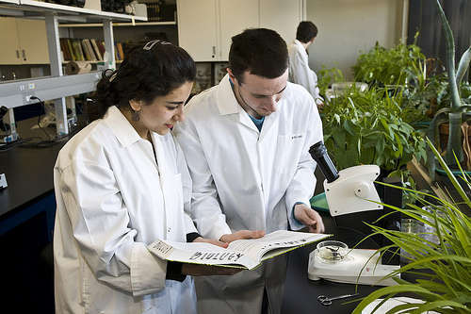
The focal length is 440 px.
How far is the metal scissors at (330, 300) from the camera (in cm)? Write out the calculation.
Edges: (317, 297), (359, 295)
True size parallel to the image plane: about 10.6 cm
Size in the image = sqrt((359 - 317)^2 + (297 - 295)^2) = 42 px
Depth = focal length * true size / size in the image = 440 * 10.6 / 42 = 111.0 cm
